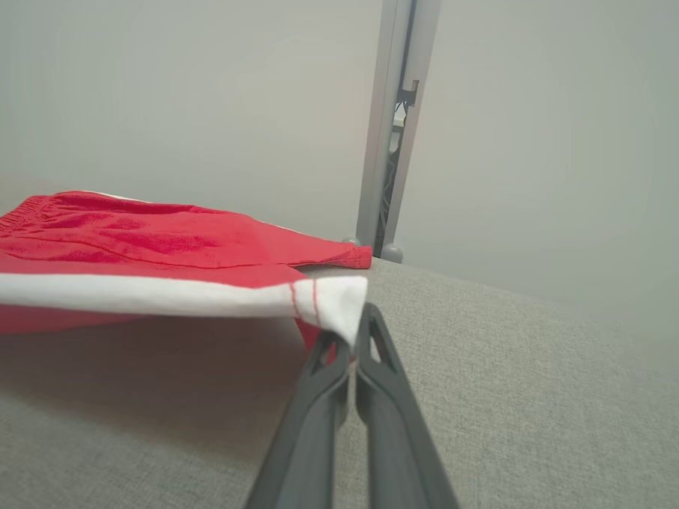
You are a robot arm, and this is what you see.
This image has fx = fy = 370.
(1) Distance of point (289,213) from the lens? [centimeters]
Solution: 67.3 cm
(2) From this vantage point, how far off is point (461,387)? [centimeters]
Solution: 21.0 cm
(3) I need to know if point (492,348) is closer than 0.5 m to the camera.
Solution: yes
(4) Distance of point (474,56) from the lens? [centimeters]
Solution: 49.5 cm
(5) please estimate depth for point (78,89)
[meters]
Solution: 0.695 m
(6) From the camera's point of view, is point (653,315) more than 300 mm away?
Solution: yes
